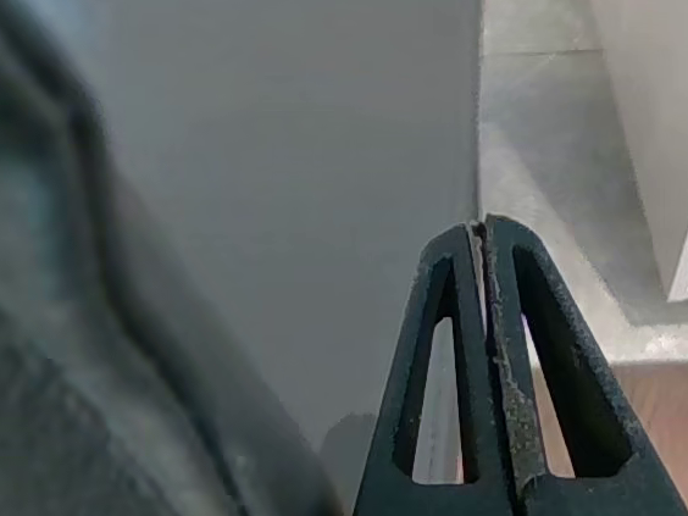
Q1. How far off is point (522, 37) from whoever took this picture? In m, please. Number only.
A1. 1.350

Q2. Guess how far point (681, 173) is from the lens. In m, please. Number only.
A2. 0.765

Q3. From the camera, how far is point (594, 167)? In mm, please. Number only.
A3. 1120

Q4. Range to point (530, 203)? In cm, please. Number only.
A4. 109.3

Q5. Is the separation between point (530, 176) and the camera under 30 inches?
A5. Nope

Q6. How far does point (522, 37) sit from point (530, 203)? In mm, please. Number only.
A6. 405

